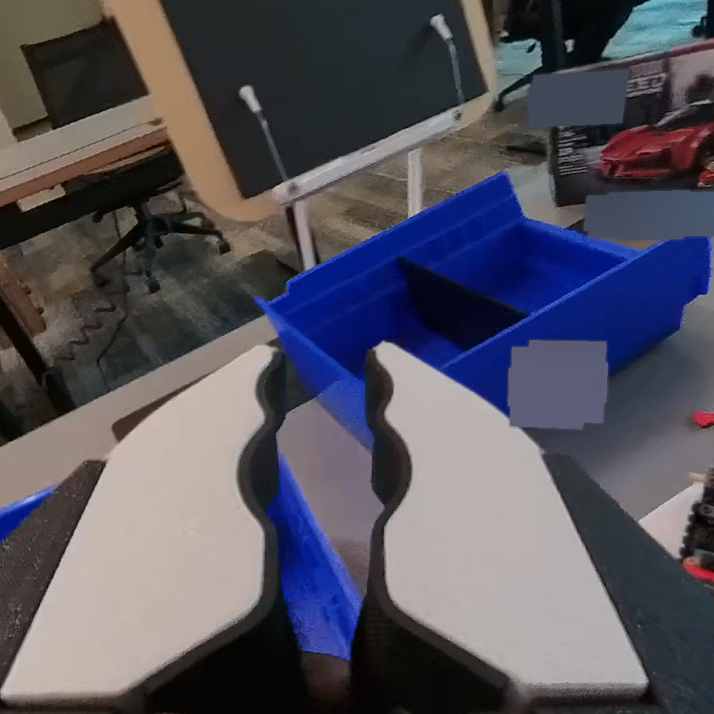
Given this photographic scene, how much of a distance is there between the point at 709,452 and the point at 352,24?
0.465 m

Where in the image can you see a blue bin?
[484,288]

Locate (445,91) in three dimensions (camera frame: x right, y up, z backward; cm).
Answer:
(8.4, 25.9, -63.4)

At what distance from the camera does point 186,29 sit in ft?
1.713

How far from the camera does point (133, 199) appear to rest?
2.660 meters

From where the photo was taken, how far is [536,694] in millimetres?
62

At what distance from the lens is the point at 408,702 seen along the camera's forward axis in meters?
0.073

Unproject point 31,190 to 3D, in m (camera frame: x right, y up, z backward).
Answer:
(-0.785, 0.395, -1.475)

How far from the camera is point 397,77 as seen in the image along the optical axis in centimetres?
60.9

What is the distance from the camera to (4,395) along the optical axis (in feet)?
7.252

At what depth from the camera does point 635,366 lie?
1.653ft

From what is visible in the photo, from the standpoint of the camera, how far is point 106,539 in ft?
0.257
